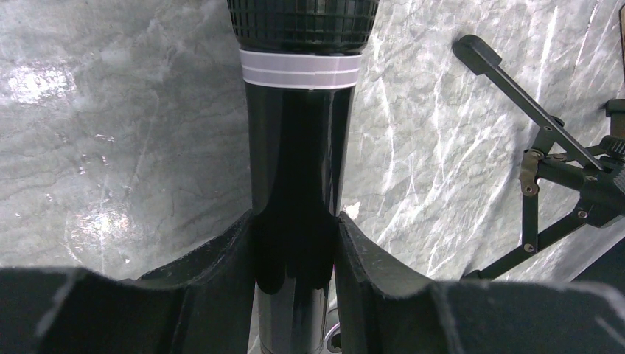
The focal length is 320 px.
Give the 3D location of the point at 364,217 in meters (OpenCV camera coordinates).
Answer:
(0.031, 0.023, 0.186)

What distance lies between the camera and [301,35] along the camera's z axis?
8.6cm

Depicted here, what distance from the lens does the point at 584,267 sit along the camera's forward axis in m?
0.38

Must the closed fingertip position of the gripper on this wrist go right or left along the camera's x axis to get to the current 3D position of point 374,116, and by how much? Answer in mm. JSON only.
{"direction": "right", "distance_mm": 38}

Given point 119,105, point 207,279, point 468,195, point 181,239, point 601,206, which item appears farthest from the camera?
point 468,195

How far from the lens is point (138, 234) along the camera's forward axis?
13.2 centimetres

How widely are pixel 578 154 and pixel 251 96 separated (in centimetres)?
18.1

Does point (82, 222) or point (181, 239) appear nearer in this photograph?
point (82, 222)

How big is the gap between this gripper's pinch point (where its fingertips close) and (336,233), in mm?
34

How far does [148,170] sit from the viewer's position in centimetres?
12.4

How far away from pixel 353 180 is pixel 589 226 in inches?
12.93

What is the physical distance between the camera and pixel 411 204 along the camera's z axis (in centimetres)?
19.9

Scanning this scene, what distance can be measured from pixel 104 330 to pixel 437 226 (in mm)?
216

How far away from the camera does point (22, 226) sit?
0.369 feet

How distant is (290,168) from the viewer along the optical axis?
0.10 meters

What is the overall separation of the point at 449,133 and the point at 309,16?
13.6cm

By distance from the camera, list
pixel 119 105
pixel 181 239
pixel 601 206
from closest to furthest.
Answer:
pixel 119 105 < pixel 181 239 < pixel 601 206

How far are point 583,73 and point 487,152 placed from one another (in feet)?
0.32

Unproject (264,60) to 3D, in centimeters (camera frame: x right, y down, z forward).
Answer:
(-1.3, -3.4, 9.2)

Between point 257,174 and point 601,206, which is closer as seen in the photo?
point 257,174

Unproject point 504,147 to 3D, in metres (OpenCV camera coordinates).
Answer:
(0.134, -0.022, 0.219)

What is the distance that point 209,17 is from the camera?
0.11 m

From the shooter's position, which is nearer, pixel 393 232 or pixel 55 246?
pixel 55 246

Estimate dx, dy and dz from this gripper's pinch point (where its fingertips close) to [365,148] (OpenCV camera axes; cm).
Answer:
(3.4, -3.3, 1.7)

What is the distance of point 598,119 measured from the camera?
0.856ft

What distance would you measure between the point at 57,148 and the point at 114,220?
0.03 meters

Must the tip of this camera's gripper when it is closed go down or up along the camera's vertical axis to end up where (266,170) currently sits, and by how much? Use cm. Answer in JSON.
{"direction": "up", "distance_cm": 2.0}
